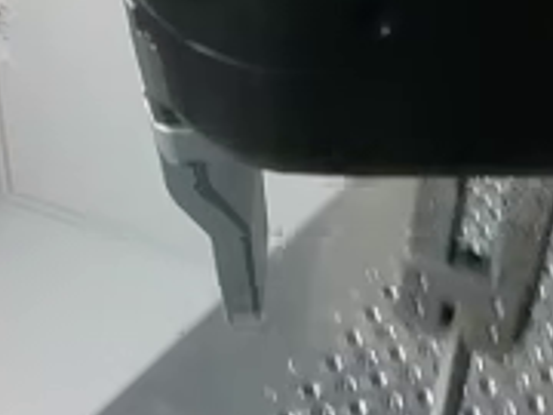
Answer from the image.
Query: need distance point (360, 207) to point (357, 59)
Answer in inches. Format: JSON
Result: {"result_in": 16.3}
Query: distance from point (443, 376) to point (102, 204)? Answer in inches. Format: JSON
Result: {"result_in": 60.2}
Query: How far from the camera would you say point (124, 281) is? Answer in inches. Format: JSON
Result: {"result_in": 64.1}
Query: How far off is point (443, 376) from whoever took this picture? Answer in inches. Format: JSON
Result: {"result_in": 9.3}
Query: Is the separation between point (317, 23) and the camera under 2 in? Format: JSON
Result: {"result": false}
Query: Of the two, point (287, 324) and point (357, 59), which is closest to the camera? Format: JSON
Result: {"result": "point (357, 59)"}
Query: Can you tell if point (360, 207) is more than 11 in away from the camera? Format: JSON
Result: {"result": true}
